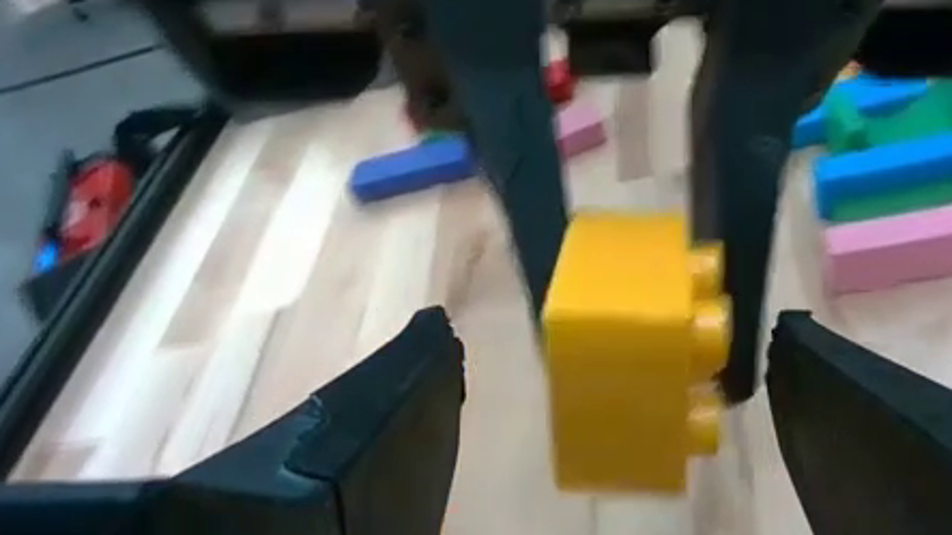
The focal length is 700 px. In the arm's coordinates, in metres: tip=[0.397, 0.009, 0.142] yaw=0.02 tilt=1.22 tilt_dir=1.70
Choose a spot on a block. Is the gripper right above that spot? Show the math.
Block: at (637, 349)
Where the gripper would land: (618, 340)
Gap right in the picture: about 0.006 m
Gap up in the picture: about -0.013 m
Picture right, in the arm's axes = (cos(yaw), sin(yaw)) = (cos(0.02), sin(0.02)) = (1.000, 0.020)
Picture up, in the arm's axes = (-sin(yaw), cos(yaw)) = (-0.020, 1.000)
Move = gap right * picture right + gap up * picture up = 0.006 * (1.000, 0.020) + (-0.013) * (-0.020, 1.000) = (0.006, -0.013) m
Goal = tip + move = (0.397, 0.009) + (0.006, -0.013) = (0.403, -0.004) m
Length of the move = sqrt(0.006^2 + (-0.013)^2) = 0.014 m
Lined up (within 0.02 m)? 0.014 < 0.02, so yes
